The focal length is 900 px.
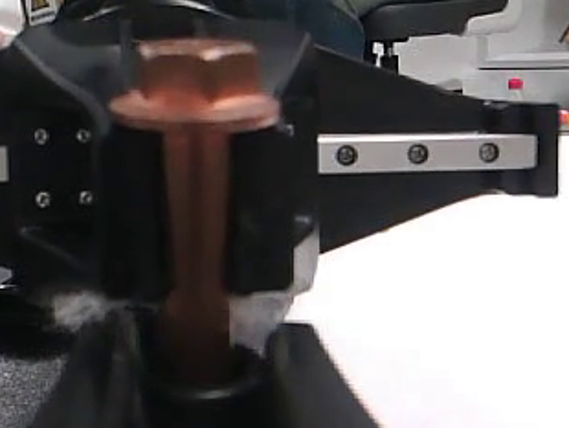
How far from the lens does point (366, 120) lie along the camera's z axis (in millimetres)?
175

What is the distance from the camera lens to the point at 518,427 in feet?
1.44

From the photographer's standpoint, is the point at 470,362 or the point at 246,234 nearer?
the point at 246,234

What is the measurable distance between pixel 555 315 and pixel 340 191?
36.8 centimetres

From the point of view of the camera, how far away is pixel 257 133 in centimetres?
10.1

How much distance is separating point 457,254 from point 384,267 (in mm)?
46

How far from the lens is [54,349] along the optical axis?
0.51 m

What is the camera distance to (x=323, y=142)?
17.3 centimetres

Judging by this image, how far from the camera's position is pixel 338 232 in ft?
0.59

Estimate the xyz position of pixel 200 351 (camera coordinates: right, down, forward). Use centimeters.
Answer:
(-1.0, 1.6, 10.8)

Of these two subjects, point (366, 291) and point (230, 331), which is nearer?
point (230, 331)

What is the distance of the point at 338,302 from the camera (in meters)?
0.54

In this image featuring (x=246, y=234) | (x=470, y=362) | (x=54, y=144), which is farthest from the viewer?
(x=470, y=362)

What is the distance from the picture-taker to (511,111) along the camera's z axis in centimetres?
17.7

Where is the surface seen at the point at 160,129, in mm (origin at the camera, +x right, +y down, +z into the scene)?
(-14, -9, 101)

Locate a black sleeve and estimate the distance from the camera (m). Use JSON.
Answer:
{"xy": [204, 371], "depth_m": 0.109}

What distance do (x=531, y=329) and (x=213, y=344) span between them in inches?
16.63

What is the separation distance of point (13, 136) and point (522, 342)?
0.39 metres
